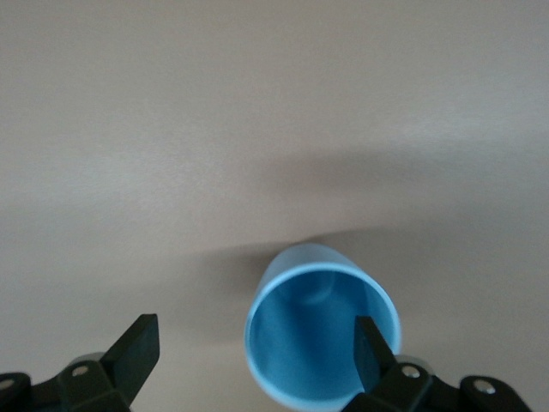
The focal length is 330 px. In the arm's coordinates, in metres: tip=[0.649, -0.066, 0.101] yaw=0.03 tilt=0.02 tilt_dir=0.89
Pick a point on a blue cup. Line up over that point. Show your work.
Blue cup: pixel (318, 336)
Spot straight below the gripper: (256, 335)
Offset right in the image ~ 0.039 m
Offset up in the image ~ -0.028 m
Image right, in the arm's axes = (cos(yaw), sin(yaw)) = (cos(0.03), sin(0.03)) = (1.000, 0.030)
Image up, in the arm's axes = (-sin(yaw), cos(yaw)) = (-0.030, 1.000)
Move = offset right * image right + offset up * image up = 0.039 * (1.000, 0.030) + (-0.028) * (-0.030, 1.000) = (0.040, -0.027) m
Goal = tip + move = (0.649, -0.066) + (0.040, -0.027) = (0.689, -0.093) m
Distance to move = sqrt(0.040**2 + (-0.027)**2) = 0.048 m
Already lined up (within 0.02 m)? 0.048 >= 0.02, so no
